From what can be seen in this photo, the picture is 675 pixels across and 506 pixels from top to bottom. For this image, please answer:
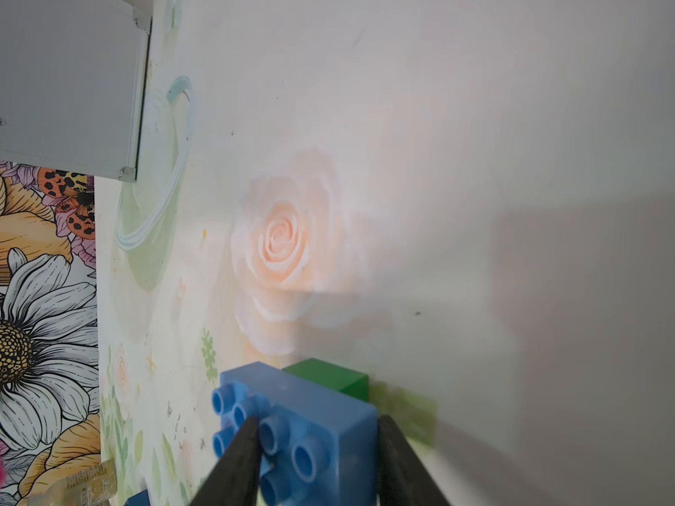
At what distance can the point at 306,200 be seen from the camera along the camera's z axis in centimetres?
14.0

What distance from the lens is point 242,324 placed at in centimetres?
17.8

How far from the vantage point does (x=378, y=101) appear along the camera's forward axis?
0.377ft

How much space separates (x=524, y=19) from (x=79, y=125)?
1.244 ft

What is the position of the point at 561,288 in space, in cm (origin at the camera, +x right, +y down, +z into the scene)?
(5.8, 0.9, 7.8)

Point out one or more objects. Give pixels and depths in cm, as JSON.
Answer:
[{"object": "light-blue brick", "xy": [314, 403], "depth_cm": 9.7}]

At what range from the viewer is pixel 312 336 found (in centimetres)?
13.6

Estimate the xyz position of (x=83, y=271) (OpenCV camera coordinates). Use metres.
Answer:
(-0.517, 0.036, 0.537)

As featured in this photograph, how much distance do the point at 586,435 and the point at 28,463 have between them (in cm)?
79.6

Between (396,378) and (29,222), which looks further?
(29,222)

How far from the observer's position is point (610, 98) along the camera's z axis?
0.242 feet

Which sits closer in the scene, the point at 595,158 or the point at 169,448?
the point at 595,158

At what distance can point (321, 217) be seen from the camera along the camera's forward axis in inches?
5.26

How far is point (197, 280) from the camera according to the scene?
0.730ft

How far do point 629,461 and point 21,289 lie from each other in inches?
30.00

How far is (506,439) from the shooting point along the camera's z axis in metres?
0.085

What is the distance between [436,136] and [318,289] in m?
0.076

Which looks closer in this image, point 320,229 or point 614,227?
point 614,227
